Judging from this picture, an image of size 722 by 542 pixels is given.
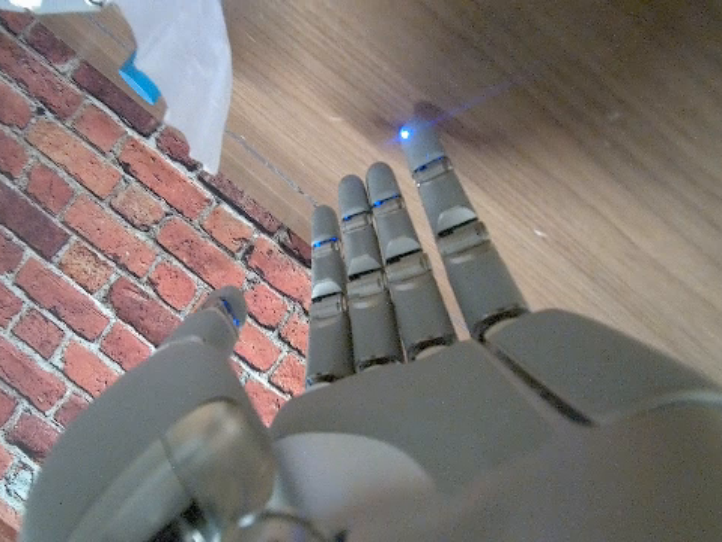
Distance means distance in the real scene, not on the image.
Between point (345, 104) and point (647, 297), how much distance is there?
0.175 m

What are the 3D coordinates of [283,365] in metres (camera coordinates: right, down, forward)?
(-0.152, 0.166, 0.622)

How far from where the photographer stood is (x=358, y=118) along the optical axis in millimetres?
199

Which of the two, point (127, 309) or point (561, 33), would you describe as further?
point (127, 309)

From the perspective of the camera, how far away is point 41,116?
1.823ft

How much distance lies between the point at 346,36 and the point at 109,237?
625 mm

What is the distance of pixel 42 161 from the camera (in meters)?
0.550

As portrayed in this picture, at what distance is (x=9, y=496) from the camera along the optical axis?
49.7cm

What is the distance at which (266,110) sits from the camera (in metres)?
0.266

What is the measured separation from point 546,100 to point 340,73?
0.321ft

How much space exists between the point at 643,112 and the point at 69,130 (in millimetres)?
807

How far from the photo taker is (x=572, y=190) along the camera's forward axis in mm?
152

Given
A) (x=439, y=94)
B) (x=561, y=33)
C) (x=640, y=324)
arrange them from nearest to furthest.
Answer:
(x=561, y=33) < (x=439, y=94) < (x=640, y=324)

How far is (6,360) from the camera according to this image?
0.511 m

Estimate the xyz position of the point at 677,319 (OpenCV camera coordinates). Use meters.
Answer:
(0.144, 0.021, 0.180)

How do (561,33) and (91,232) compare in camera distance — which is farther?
(91,232)

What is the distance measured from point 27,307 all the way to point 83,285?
4.12 inches

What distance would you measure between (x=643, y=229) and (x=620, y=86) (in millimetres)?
61

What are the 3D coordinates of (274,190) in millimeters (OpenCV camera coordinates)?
(-125, -104, 462)

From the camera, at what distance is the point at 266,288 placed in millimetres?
626

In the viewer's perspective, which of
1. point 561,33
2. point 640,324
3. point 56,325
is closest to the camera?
point 561,33

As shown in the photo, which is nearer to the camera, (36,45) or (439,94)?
(439,94)

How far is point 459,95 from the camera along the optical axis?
145mm
